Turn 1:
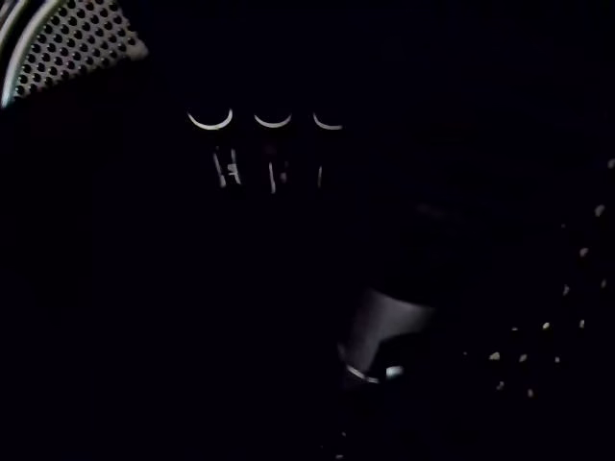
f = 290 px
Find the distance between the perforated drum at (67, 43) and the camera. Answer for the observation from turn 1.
35.3 cm
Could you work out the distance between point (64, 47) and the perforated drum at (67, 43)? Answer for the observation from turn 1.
0.7 cm
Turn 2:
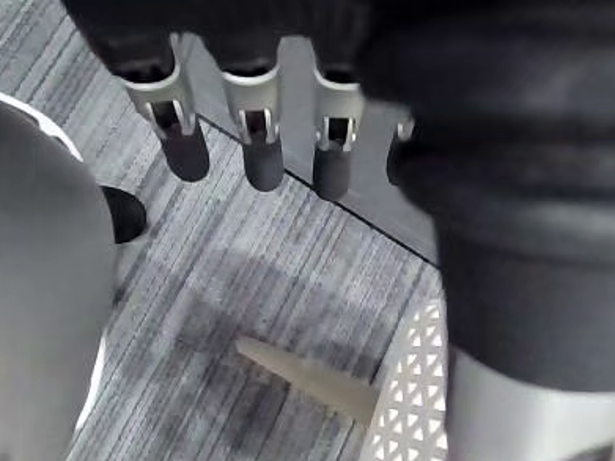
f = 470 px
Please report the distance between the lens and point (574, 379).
5.9 cm
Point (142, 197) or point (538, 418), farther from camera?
Point (142, 197)
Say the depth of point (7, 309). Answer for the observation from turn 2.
7.9 cm
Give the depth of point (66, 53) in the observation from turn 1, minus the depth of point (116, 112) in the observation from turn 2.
-21.6 cm
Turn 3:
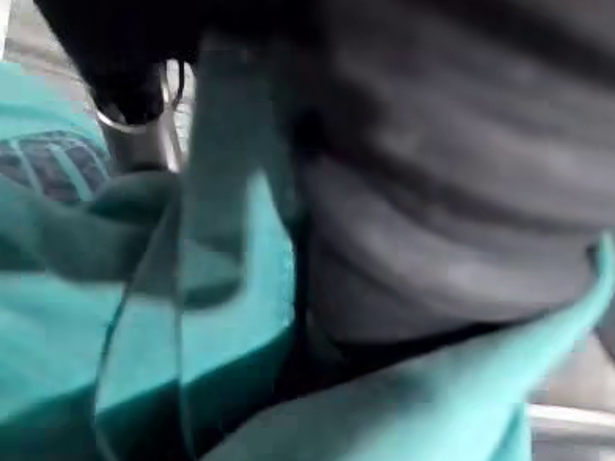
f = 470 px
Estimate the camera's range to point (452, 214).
6.4 cm
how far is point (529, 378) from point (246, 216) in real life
5.2 cm
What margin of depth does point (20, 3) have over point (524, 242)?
48.0 cm
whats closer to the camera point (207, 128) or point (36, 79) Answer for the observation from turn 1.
Point (207, 128)
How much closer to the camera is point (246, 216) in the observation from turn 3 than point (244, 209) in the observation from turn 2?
53.3 cm
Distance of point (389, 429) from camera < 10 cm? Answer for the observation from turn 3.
Yes
